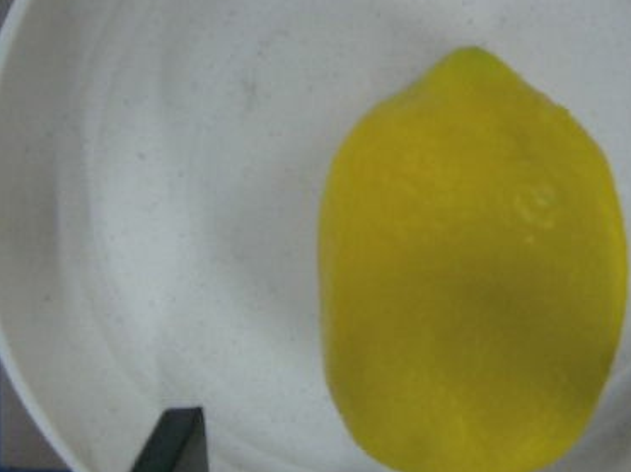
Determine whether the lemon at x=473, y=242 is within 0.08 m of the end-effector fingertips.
yes
